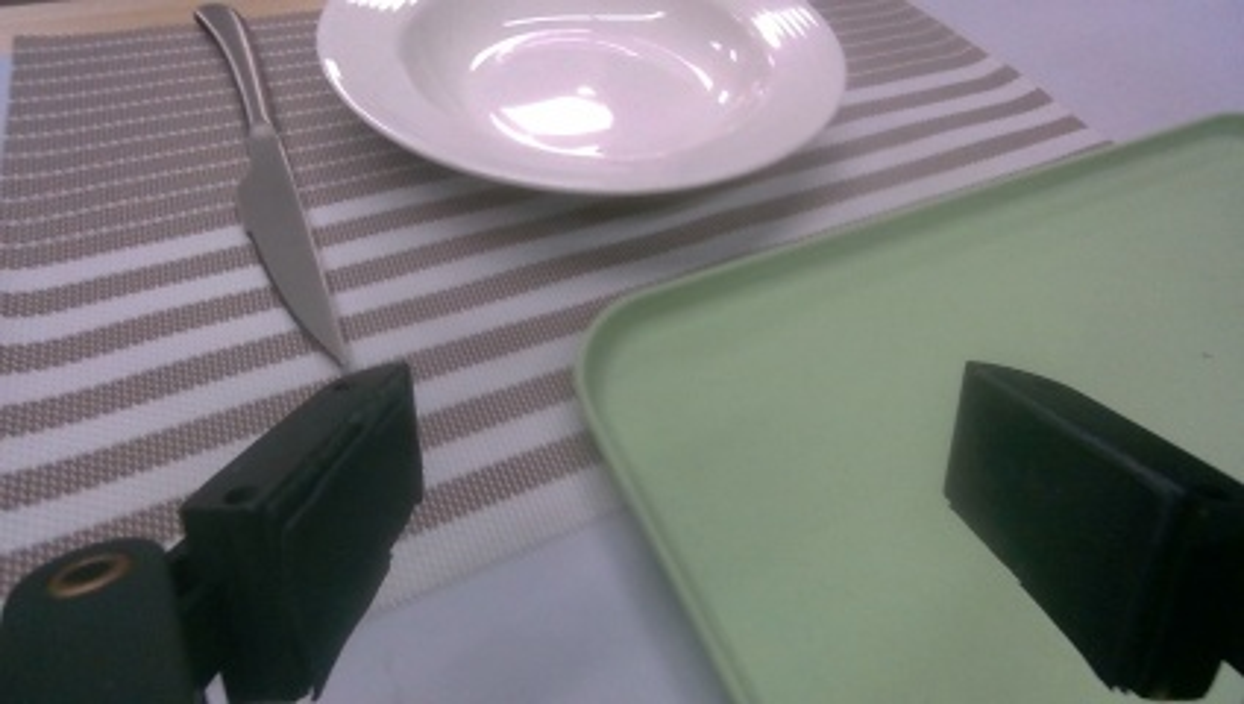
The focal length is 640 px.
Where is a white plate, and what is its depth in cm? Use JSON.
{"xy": [582, 95], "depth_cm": 27.8}
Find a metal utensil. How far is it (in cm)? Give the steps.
Pixel: (271, 209)
Edge pixels: (238, 197), (291, 180)
Size in the image = sqrt((291 - 238)^2 + (197 - 180)^2) = 56 px
Physical size: about 1.9 cm
Distance from the camera = focal length * physical size / size in the image = 640 * 1.9 / 56 = 21.7 cm
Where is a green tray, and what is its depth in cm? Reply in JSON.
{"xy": [767, 374], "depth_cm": 20.0}
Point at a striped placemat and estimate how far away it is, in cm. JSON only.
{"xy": [156, 356], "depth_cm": 18.6}
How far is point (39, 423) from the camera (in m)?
0.17
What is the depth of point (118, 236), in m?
0.21
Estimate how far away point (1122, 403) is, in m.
0.21
